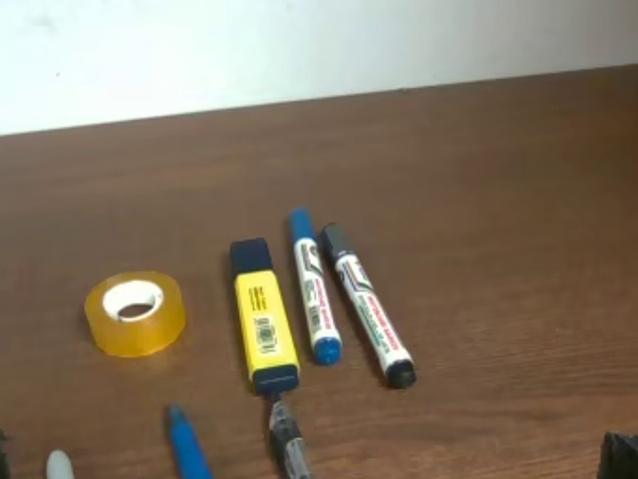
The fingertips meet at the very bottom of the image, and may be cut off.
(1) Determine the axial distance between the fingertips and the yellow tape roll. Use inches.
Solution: 9
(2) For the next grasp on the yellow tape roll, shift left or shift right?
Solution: left
